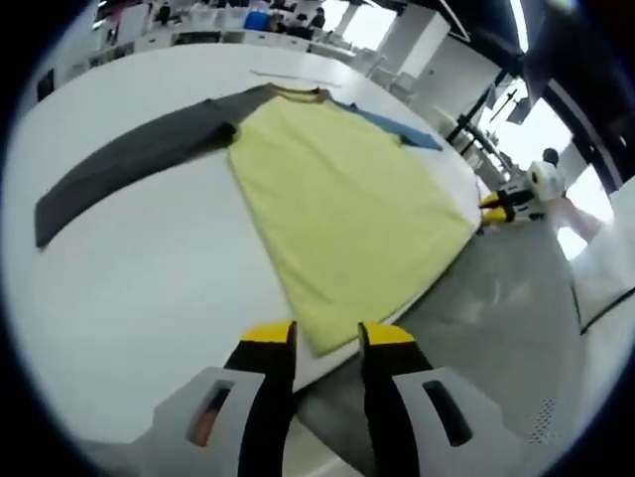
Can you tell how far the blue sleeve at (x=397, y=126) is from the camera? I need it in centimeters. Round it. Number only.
50

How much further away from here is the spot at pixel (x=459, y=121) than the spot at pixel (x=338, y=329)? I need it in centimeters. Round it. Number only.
65

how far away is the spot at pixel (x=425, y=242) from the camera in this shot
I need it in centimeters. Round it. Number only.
26

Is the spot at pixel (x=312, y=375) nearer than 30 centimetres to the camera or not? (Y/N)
Y

